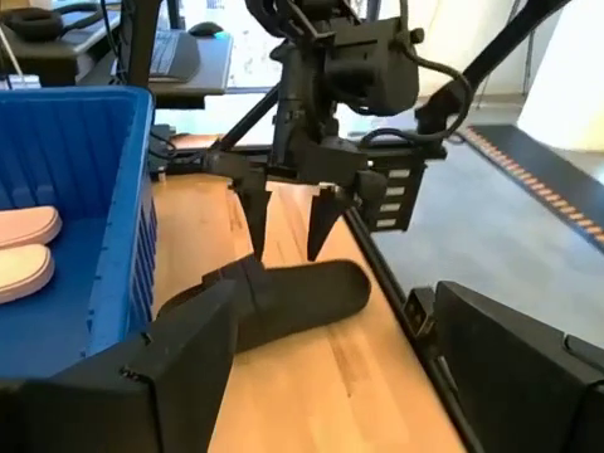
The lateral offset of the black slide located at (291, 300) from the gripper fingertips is 0.4 in to the left.
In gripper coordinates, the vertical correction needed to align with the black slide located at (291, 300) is 7.7 in down.
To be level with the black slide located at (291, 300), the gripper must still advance 13.6 in.
